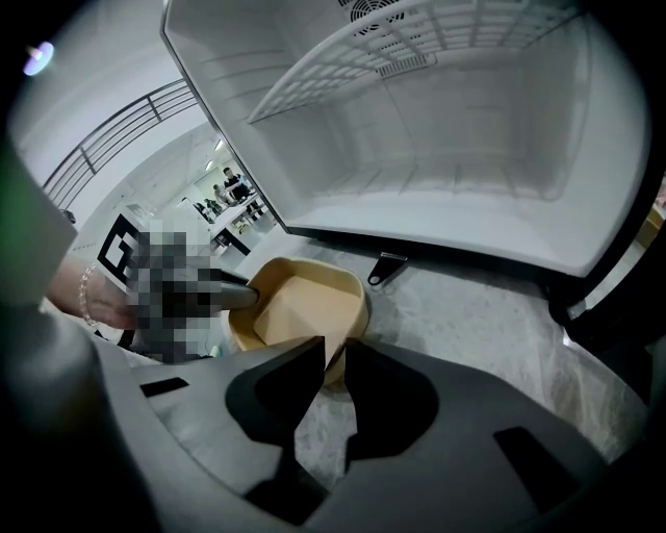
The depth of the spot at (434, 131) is 18 cm.
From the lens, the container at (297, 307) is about 19 cm away.
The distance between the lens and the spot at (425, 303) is 13 cm.
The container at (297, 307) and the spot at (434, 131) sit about 33 cm from each other.
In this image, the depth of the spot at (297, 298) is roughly 20 cm.
